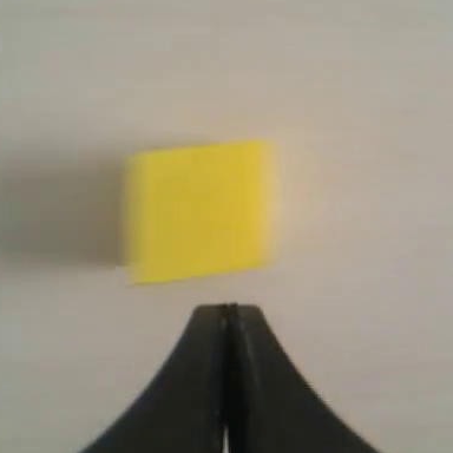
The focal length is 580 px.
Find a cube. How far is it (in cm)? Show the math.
Position in the image: (196, 199)
Edges: (192, 146), (203, 273)
Size in the image = √((203 − 192)² + (273 − 146)²) = 127 px
Physical size ≈ 5.7 cm
Distance = focal length × physical size ÷ size in the image = 580 × 5.7 ÷ 127 = 26.0 cm
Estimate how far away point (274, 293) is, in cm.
32.2
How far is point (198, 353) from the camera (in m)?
0.094
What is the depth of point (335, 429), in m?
0.075
